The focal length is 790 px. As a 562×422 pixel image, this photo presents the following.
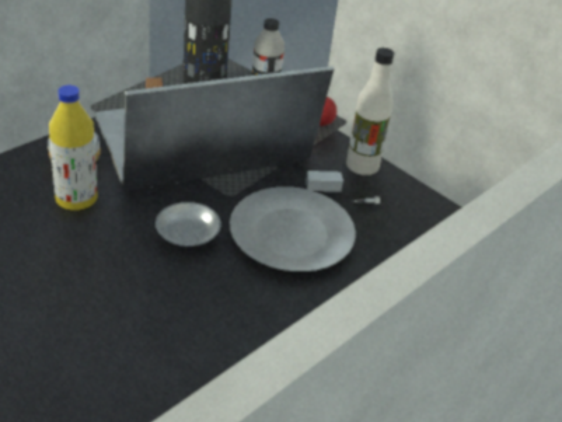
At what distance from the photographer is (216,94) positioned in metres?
1.201

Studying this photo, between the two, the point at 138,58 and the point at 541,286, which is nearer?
the point at 541,286

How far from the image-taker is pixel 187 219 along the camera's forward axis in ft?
4.119

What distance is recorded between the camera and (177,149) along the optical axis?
1.264 meters

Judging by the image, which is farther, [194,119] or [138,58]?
[138,58]

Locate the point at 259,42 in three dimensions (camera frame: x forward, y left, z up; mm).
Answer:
(1507, 41, 325)

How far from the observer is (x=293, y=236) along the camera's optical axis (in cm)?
125.0

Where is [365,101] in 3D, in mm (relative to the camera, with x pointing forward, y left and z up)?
(1315, -141, 183)

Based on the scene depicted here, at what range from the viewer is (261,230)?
1253 mm

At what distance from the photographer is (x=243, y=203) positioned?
4.203 ft

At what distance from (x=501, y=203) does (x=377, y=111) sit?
36.50 inches

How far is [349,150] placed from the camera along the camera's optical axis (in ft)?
4.579

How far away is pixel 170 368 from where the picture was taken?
1037 millimetres

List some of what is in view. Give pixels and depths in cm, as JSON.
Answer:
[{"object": "bottle", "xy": [208, 14], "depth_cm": 142.8}, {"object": "laptop", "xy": [215, 126], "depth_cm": 125.5}, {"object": "bowl", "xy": [188, 223], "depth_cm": 124.9}]

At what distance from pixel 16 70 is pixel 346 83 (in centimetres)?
76.8

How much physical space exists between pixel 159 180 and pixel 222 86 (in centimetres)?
21.3

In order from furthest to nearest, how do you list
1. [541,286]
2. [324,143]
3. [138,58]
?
[138,58] > [324,143] > [541,286]

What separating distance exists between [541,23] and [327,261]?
664 mm
